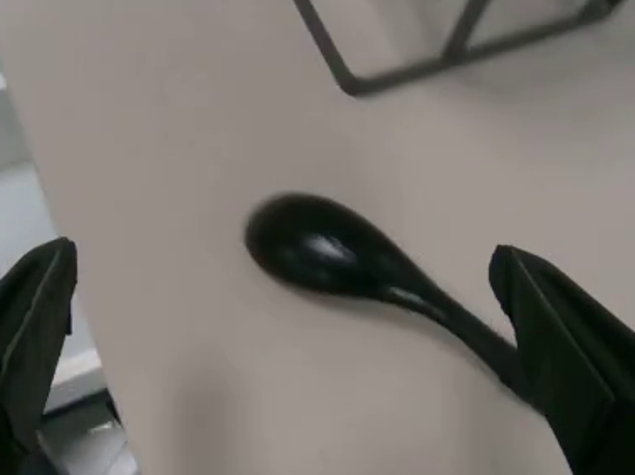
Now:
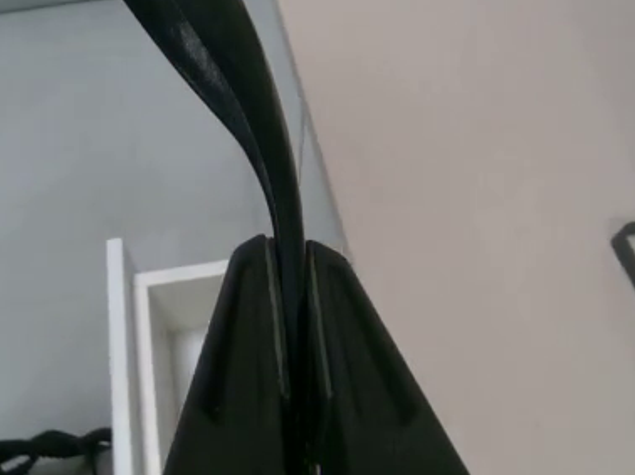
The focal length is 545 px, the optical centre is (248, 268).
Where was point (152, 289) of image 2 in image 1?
out of view
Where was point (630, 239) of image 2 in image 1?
out of view
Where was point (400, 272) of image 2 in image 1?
out of view
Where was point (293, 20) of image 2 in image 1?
out of view
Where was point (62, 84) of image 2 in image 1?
out of view
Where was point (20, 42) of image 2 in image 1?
out of view
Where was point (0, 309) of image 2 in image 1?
out of view
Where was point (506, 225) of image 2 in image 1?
out of view
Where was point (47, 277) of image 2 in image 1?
out of view
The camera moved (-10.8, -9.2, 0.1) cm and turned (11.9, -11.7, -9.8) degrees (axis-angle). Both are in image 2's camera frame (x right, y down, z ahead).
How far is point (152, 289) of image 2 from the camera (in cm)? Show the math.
Same point in image 1: out of view, so can't triangulate
Depth ≈ 60.7 cm
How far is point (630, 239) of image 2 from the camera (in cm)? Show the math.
Same point in image 1: out of view, so can't triangulate
Depth ≈ 27.2 cm
